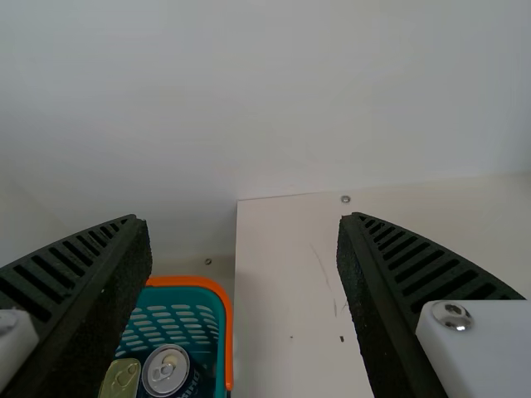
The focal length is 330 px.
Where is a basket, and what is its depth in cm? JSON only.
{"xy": [185, 311], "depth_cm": 43.2}
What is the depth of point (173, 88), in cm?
37.9
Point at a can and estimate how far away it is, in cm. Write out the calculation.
Pixel: (170, 375)
Opposite edges: (143, 371), (199, 371)
Size in the image = 199 - 143 = 56 px
Actual size ≈ 6.3 cm
Distance from the camera = focal length × actual size / size in the image = 330 × 6.3 / 56 = 37.1 cm
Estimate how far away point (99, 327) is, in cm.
8.0
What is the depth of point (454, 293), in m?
0.079
